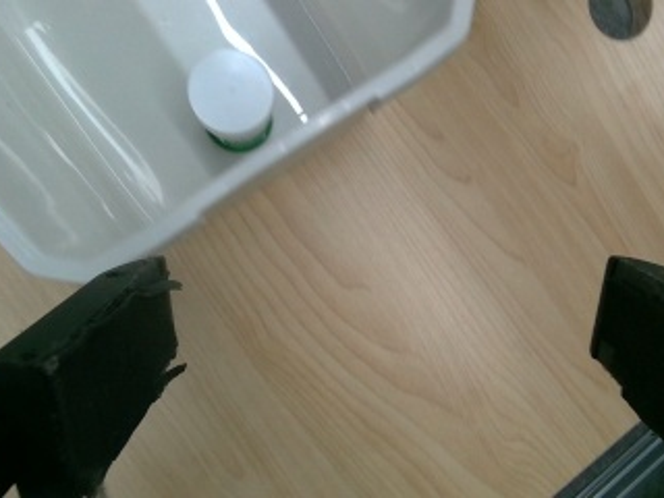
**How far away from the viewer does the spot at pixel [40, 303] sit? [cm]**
25.9 cm

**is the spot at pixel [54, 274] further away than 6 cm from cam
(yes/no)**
yes

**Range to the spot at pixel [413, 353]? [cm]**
28.8 cm

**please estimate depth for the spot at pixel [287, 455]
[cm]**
27.9 cm

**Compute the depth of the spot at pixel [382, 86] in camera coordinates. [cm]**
15.3 cm

